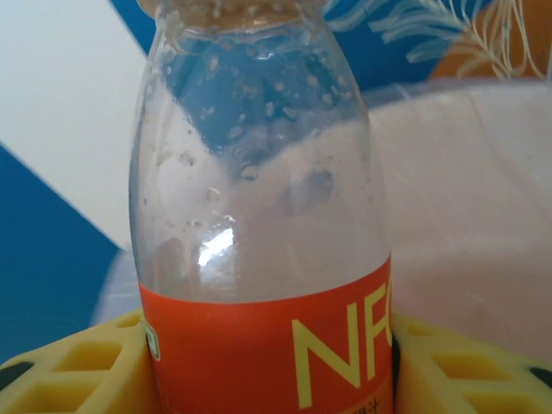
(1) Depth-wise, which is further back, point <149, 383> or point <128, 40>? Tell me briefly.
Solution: Probably point <128, 40>.
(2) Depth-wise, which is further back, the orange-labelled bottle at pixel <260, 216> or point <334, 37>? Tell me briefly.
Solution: Probably point <334, 37>.
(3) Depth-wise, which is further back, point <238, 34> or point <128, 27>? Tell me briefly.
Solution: Probably point <128, 27>.
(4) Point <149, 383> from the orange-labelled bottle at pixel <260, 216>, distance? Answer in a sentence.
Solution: They're about 1.7 inches apart.
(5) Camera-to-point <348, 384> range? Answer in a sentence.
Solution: It's roughly 2.4 inches from the lens.
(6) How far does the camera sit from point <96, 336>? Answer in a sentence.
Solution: It's 2.9 inches away.
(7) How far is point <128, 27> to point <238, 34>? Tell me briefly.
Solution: About 6.2 inches apart.
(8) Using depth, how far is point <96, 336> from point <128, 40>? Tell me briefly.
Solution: Estimated: 7.3 inches.
